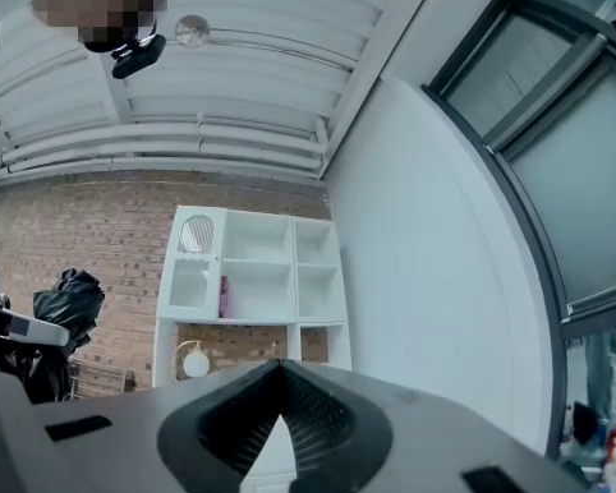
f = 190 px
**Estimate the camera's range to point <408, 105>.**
Roughly 37.9 in.

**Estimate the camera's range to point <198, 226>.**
Roughly 40.0 in.

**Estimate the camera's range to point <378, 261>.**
Roughly 45.2 in.

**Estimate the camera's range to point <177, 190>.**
Roughly 55.9 in.

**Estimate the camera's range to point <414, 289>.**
Roughly 34.3 in.

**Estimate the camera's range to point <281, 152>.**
Roughly 61.3 in.

